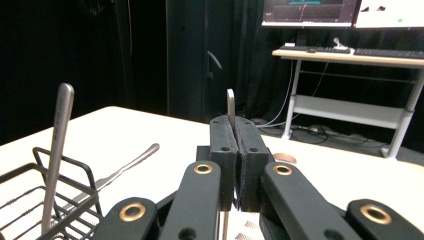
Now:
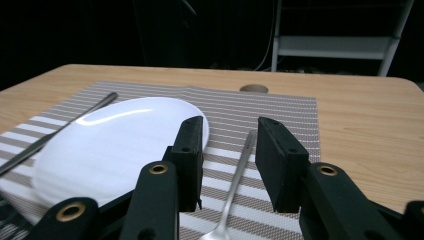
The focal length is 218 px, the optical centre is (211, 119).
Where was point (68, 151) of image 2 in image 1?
hidden
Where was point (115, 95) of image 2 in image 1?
[157, 146]
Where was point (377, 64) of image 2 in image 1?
[391, 132]
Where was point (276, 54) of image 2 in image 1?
[291, 111]
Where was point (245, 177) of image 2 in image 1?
out of view
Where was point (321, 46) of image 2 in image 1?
[336, 109]
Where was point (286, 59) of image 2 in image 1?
[300, 115]
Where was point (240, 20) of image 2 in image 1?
[260, 76]
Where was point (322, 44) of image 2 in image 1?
[337, 107]
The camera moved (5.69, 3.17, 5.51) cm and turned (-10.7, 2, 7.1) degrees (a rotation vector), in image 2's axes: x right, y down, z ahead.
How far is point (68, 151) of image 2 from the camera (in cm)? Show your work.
In image 1: hidden, so can't triangulate
Depth by eye ~ 27.1 cm
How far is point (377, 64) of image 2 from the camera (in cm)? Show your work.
In image 1: (391, 132)
Lens distortion: small
Without the rotation = (391, 132) rotated by (10.7, -2, -7.1) degrees = (379, 70)
Parallax in y = 70 - 64 = 6 px, too small to triangulate
Depth by eye ~ 167.3 cm
